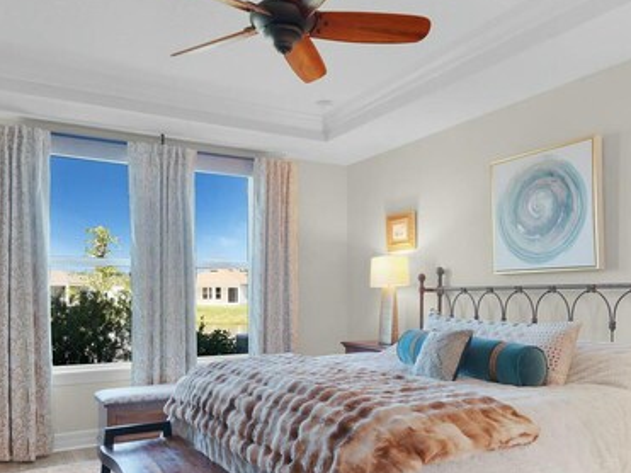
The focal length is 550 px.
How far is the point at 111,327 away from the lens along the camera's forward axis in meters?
4.91

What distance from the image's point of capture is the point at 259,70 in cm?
409

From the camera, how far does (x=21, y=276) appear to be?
14.0ft

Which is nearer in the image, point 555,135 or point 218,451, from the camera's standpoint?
point 218,451

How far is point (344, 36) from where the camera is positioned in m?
2.69

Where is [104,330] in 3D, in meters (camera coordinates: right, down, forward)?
(-1.89, 0.85, 4.88)

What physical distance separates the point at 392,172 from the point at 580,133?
2.02 m

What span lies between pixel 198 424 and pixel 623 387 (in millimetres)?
2122

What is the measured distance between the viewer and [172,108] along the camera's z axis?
4.54 metres

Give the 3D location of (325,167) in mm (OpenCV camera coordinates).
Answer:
(107, -705, 5978)

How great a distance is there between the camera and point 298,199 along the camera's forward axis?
5.72m

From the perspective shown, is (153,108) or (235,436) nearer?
(235,436)

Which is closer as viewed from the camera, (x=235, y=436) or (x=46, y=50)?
(x=235, y=436)

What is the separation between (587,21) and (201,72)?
251cm

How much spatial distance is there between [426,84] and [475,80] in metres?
0.41

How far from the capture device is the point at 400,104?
4250 mm

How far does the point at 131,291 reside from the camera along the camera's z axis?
4.78 meters

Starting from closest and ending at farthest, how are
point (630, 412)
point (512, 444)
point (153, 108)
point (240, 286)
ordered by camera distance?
point (512, 444) → point (630, 412) → point (153, 108) → point (240, 286)

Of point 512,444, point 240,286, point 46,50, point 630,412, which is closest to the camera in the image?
point 512,444

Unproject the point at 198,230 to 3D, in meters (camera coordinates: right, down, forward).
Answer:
(-1.15, -0.04, 5.45)

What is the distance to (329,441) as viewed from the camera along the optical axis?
6.20 ft

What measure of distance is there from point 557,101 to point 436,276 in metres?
1.64

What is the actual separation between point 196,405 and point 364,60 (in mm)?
2500
